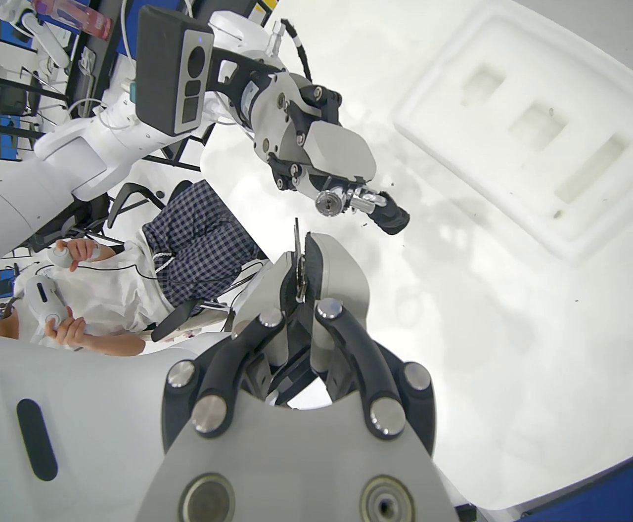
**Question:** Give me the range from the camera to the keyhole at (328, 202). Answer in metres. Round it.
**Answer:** Roughly 0.15m

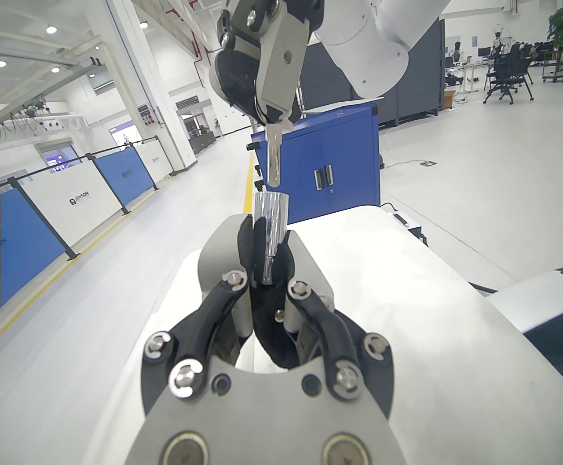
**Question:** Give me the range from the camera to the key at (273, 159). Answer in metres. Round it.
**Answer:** Roughly 0.13m

